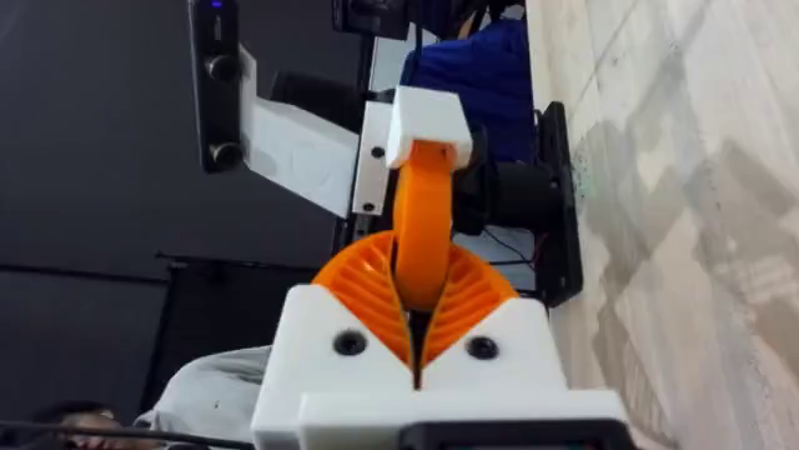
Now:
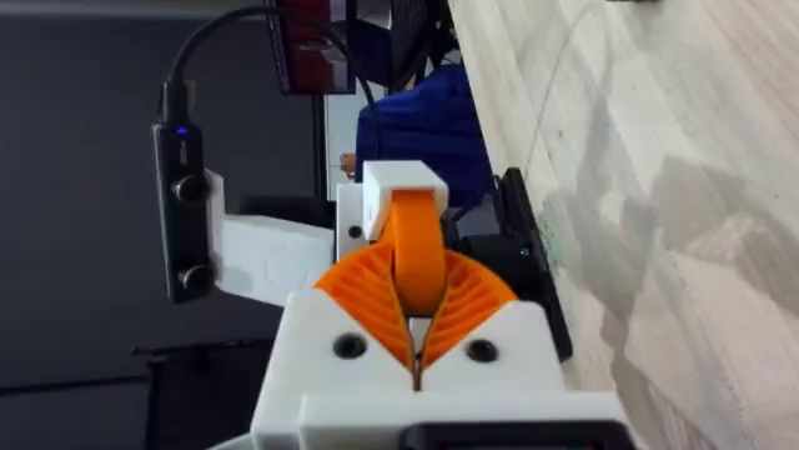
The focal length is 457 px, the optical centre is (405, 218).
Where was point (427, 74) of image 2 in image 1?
[483, 26]
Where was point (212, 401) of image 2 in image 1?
[223, 314]
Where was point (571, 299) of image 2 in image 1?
[589, 238]
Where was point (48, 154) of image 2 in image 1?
[99, 53]
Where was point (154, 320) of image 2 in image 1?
[179, 229]
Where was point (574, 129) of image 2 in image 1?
[631, 55]
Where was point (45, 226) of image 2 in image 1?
[89, 123]
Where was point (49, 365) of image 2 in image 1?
[78, 253]
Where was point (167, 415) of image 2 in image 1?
[180, 318]
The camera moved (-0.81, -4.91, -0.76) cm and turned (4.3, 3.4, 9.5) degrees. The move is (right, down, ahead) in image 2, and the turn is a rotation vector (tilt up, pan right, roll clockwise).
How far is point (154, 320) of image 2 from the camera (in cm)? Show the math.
Match in image 1: (179, 229)
Lens distortion: small
Corrected for the turn = (179, 229) rotated by (-4.3, -3.4, -9.5) degrees = (150, 305)
Shift in y = 305 - 320 = -15 px
Pixels from centre = 305 - 218 = 87 px
Depth = (focal length * move down - pixels from centre * move ahead) / shift = (457 * (-4.91) - 87 * (-0.76)) / (-15) = (-2243.87 - (-66.12)) / (-15) = -2177.75 / (-15) = 145.2 cm
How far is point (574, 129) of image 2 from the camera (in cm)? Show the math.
Match in image 1: (631, 55)
Lens distortion: small
Corrected for the turn = (631, 55) rotated by (-4.3, -3.4, -9.5) degrees = (568, 65)
Shift in y = 65 - 129 = -64 px
Pixels from centre = 65 - 218 = -153 px
Depth = (focal length * move down - pixels from centre * move ahead) / shift = (457 * (-4.91) - (-153) * (-0.76)) / (-64) = (-2243.87 - 116.28) / (-64) = -2360.15 / (-64) = 36.9 cm
